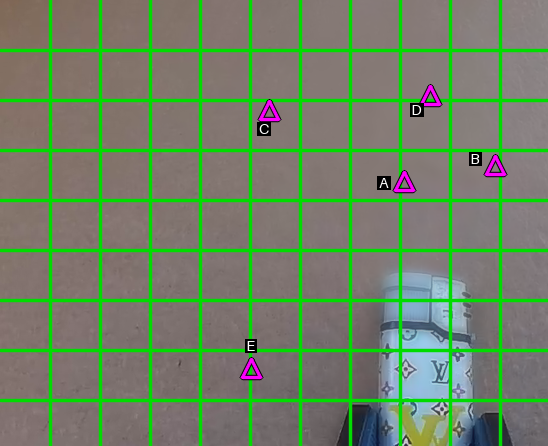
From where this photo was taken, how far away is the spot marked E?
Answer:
About 0.133 m
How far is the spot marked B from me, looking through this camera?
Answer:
About 0.150 m
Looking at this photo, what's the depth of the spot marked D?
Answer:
About 0.166 m
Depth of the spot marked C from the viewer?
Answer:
About 0.173 m
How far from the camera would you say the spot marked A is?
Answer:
About 0.152 m
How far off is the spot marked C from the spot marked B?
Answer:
About 0.075 m
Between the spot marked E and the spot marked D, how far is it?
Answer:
About 0.104 m
